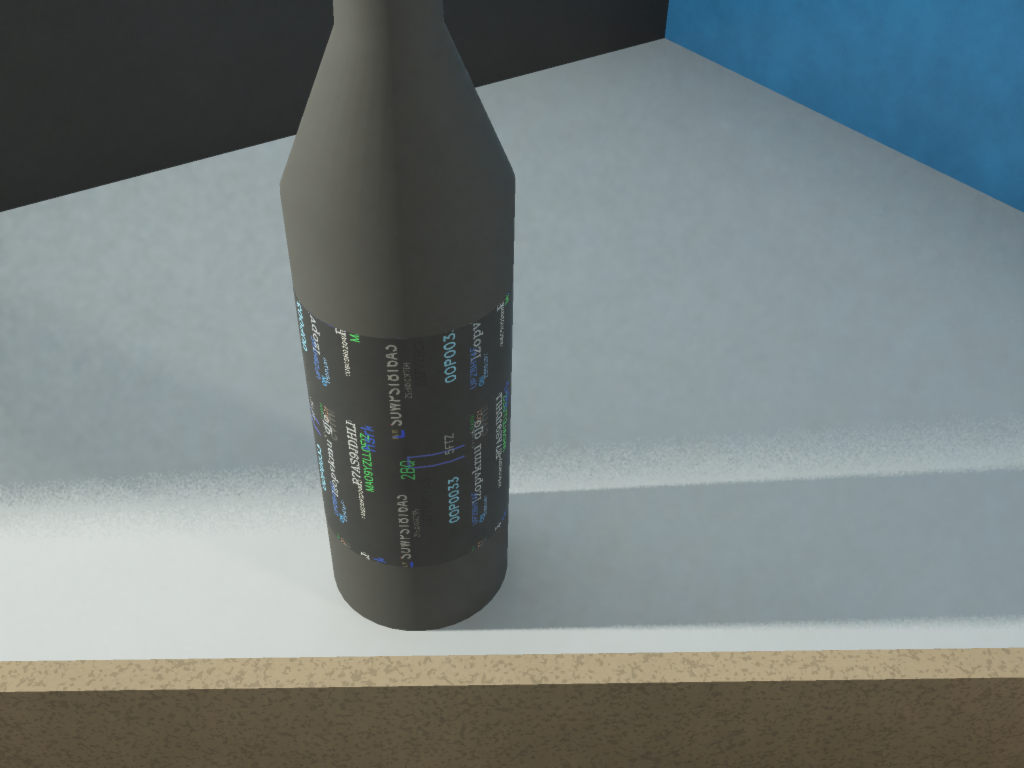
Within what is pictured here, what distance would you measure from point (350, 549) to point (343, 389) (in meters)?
0.09

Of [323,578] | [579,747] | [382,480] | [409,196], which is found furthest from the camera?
[323,578]

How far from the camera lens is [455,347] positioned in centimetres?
33.7

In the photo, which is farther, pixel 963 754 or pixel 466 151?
pixel 466 151

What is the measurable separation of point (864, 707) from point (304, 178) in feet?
0.69

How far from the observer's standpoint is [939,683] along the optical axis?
211 millimetres

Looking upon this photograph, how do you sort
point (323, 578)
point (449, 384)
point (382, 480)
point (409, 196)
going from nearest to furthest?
point (409, 196) → point (449, 384) → point (382, 480) → point (323, 578)

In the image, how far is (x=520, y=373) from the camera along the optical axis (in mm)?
555

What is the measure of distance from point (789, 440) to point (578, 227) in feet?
0.74

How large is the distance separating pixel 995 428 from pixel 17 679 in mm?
473

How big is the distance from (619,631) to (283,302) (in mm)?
292

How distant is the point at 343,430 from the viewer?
36.1 centimetres

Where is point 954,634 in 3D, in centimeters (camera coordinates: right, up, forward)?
(18.3, -10.4, 42.7)

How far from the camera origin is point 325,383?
13.90 inches

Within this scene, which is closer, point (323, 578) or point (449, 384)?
point (449, 384)

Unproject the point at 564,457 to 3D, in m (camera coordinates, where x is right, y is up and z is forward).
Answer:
(0.026, -0.036, 0.505)

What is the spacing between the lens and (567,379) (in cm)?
55.2

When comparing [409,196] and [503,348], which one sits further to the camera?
[503,348]

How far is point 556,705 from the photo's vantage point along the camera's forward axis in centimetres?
21.2

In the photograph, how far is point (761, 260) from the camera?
0.65 metres

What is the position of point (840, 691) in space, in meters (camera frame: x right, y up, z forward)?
(0.067, -0.063, 0.212)

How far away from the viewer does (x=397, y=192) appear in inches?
11.87

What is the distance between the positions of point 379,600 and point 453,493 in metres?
0.07
